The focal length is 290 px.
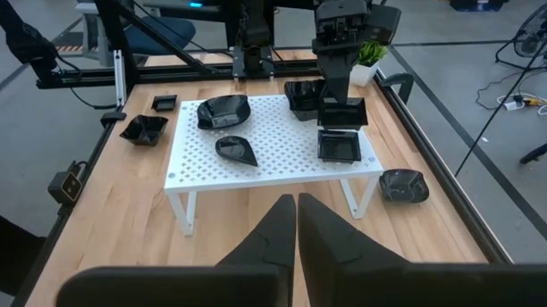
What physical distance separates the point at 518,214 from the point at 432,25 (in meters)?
2.701

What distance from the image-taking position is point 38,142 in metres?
1.859

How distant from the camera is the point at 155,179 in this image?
0.586 m

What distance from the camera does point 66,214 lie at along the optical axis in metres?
0.520

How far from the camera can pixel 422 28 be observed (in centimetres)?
334.8

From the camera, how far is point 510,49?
2867 millimetres

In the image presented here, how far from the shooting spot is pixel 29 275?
441mm

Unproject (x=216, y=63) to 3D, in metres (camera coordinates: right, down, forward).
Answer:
(-0.176, -0.279, 0.895)

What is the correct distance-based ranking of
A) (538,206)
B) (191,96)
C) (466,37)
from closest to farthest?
(191,96), (538,206), (466,37)

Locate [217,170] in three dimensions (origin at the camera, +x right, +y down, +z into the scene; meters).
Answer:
(-0.082, 0.026, 0.422)

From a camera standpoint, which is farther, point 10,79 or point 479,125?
point 10,79

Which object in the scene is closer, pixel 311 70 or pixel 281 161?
pixel 281 161

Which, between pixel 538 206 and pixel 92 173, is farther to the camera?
pixel 538 206

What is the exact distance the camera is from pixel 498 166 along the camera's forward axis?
177.5 cm

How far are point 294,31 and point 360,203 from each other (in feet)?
10.051

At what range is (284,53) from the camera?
0.999 meters

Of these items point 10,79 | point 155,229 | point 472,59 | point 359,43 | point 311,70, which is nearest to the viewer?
point 359,43

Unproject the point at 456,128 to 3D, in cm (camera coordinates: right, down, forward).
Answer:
(128.7, -17.3, 203.5)

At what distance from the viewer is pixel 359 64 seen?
0.798m

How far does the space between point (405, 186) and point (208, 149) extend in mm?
367

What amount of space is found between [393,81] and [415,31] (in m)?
3.010

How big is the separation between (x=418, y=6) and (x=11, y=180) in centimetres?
463.8

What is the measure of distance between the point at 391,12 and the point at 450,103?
7.374ft
